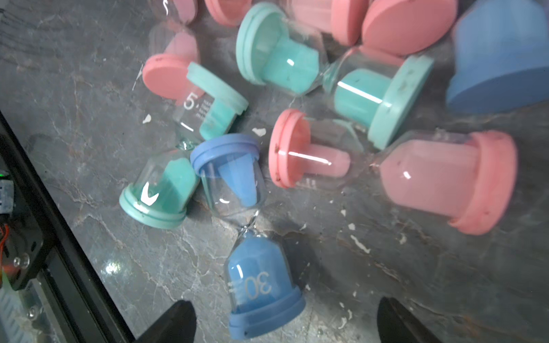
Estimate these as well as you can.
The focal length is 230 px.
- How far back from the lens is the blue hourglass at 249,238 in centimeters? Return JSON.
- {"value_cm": 13.3}
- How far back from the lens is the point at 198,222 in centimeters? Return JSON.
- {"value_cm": 18.2}
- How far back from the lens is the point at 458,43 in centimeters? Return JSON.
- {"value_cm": 10.5}
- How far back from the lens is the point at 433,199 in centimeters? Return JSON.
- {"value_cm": 9.5}
